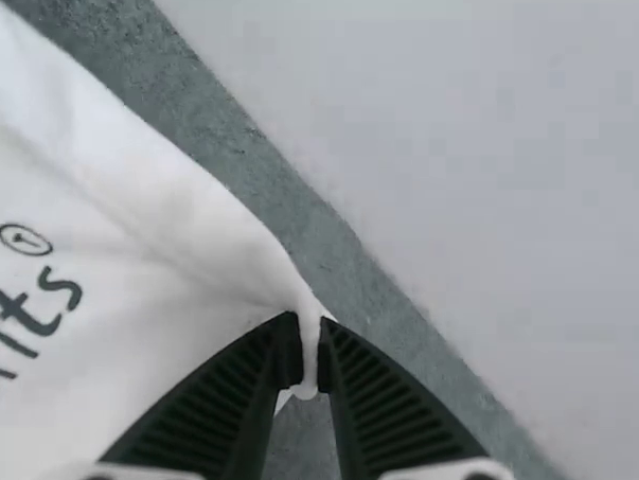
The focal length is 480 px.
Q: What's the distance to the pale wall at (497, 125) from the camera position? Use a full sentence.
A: The camera sees the pale wall at (497, 125) at a depth of 24.6 centimeters.
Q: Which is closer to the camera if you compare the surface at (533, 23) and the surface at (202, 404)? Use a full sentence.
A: Of the surface at (533, 23) and the surface at (202, 404), nearest the camera position is the surface at (202, 404).
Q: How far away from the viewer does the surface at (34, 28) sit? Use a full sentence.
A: From where the picture was taken, the surface at (34, 28) is about 21.0 centimeters away.
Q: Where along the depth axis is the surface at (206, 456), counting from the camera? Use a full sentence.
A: The depth at the surface at (206, 456) is 8.3 centimeters.
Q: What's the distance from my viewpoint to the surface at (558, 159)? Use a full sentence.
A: The camera sees the surface at (558, 159) at a depth of 24.8 centimeters.
